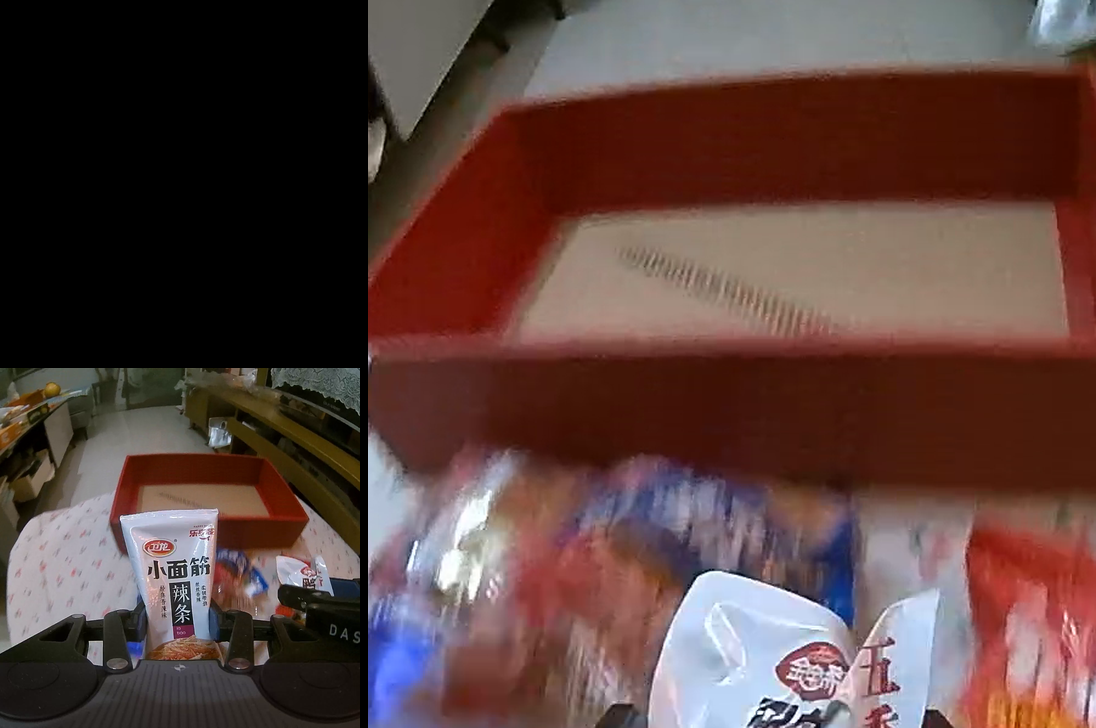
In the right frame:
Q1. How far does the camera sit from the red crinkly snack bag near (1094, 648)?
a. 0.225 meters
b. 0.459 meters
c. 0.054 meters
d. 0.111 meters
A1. a

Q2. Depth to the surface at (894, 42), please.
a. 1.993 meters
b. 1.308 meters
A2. b

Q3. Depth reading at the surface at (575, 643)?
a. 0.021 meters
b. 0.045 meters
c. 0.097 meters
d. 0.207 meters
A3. d

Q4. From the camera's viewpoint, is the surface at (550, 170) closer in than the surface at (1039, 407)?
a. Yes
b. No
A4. b

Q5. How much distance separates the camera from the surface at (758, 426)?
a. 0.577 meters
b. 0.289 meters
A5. b

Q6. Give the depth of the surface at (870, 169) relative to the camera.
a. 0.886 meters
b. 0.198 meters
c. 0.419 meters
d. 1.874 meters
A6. c

